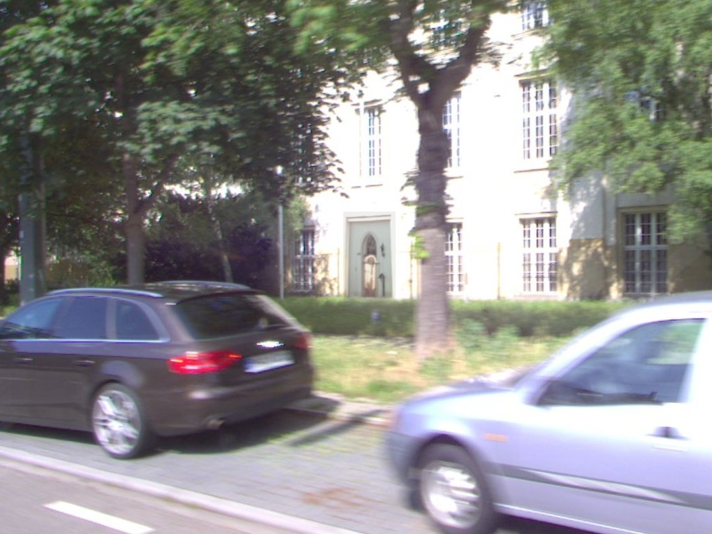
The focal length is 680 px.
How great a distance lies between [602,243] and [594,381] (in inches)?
874

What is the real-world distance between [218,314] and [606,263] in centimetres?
2048

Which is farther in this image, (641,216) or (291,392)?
(641,216)

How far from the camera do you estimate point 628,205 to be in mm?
23823

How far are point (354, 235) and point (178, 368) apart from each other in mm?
26955

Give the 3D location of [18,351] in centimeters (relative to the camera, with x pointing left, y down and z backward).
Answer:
(314, 78, -706)

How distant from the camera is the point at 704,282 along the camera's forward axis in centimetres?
2171

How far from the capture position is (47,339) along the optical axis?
6.83 m

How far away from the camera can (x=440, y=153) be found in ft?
29.6

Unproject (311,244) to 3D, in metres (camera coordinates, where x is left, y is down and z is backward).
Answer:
(2.12, -1.09, -35.10)

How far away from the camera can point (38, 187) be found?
13.8 meters

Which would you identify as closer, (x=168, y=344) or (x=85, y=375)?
(x=168, y=344)

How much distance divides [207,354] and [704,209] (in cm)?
1817

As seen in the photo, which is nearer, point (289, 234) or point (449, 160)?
point (449, 160)

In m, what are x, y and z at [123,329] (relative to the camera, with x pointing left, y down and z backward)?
(2.04, 0.54, -6.49)

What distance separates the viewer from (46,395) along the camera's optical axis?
666 cm

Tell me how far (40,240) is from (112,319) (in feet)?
34.1

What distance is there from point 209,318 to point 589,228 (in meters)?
20.4

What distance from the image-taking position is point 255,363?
6.23 m

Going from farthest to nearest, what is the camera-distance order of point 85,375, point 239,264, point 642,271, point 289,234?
point 239,264, point 289,234, point 642,271, point 85,375

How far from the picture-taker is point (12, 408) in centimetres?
730

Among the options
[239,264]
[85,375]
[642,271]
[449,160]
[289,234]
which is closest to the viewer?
[85,375]

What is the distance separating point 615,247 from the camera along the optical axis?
78.9 ft
